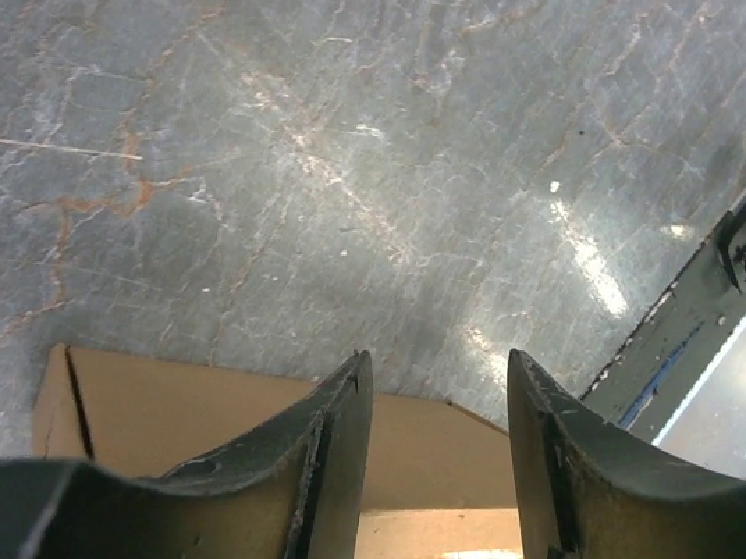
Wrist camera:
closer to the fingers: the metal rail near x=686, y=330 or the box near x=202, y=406 box
